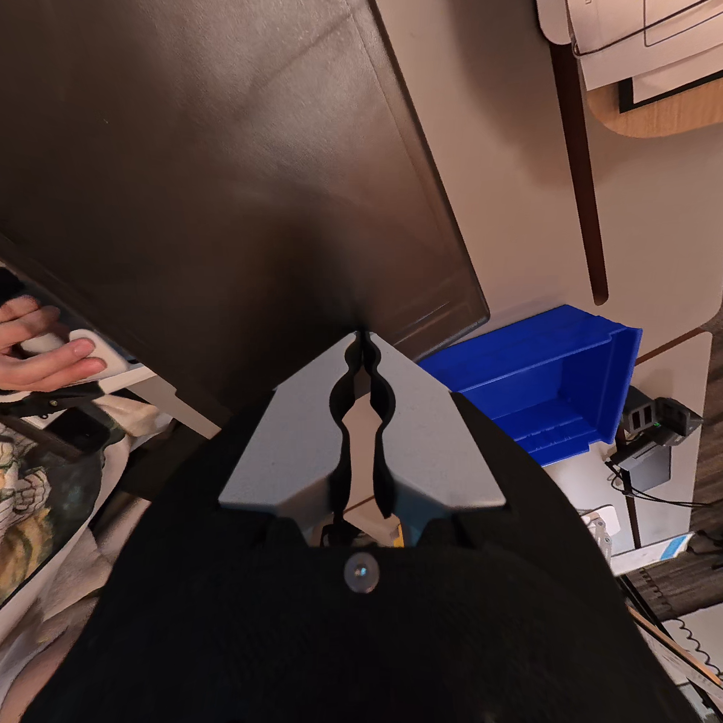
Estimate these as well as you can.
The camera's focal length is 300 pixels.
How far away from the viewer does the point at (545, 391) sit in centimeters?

~51.4 centimetres

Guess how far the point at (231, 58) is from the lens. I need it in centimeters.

~9.3 centimetres

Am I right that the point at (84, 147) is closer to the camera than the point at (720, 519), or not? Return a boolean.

True

